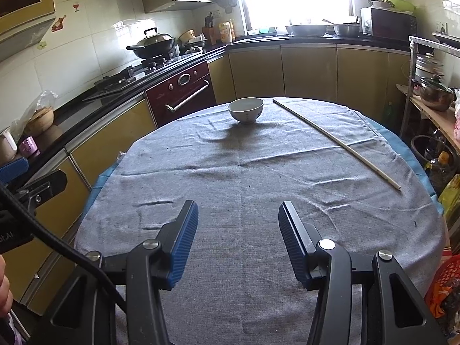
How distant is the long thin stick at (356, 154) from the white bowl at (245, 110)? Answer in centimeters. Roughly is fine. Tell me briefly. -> ~33 cm
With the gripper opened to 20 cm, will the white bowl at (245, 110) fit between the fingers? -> Yes.
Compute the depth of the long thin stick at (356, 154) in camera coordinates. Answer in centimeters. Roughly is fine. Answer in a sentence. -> Its depth is about 42 cm.
